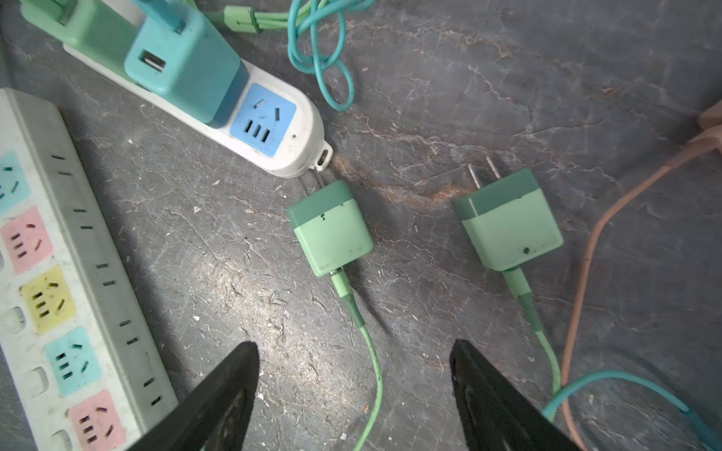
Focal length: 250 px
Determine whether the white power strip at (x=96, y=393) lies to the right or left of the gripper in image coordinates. Left
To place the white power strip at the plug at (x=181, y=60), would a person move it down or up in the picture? Up
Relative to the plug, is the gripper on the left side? No
